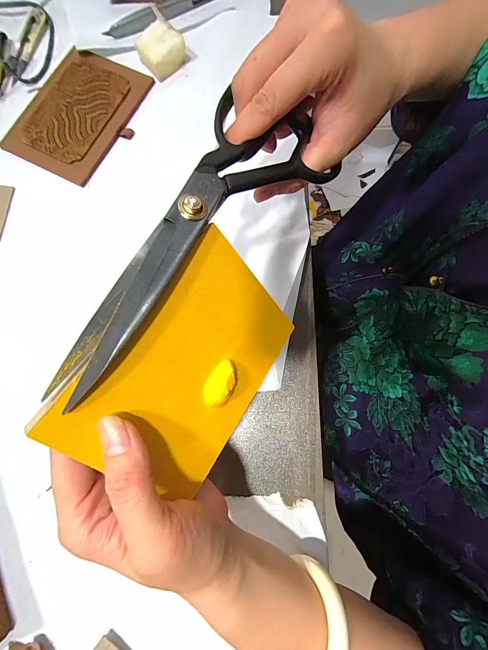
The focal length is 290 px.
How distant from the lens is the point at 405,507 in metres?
0.263

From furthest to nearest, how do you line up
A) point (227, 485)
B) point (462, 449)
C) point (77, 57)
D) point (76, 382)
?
1. point (77, 57)
2. point (227, 485)
3. point (462, 449)
4. point (76, 382)

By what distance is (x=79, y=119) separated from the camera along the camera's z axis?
331 millimetres

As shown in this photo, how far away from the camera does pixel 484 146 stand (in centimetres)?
21.8

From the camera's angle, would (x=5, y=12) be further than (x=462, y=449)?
Yes

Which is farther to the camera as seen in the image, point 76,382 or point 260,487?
point 260,487

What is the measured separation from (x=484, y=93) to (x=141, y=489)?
356 mm

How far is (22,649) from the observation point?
24.3 centimetres

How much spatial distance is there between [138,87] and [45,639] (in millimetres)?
549

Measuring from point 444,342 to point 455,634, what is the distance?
0.209m

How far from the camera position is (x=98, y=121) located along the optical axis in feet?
1.086

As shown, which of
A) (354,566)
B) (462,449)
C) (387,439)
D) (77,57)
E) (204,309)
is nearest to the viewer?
(204,309)

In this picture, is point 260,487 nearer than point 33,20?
Yes

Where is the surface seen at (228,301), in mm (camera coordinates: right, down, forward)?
(-10, -15, 185)

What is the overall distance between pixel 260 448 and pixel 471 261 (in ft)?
0.748

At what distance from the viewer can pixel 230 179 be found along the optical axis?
0.175 metres

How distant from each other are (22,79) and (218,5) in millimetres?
257

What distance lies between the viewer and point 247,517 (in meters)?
0.258

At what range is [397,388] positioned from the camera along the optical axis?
300mm

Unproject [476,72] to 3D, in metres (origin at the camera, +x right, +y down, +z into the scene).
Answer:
(0.179, -0.194, 0.227)

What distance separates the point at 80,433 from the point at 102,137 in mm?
334

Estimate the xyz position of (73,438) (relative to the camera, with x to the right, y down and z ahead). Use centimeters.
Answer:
(-7.9, 5.2, 13.5)

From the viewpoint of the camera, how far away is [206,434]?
18.1 cm
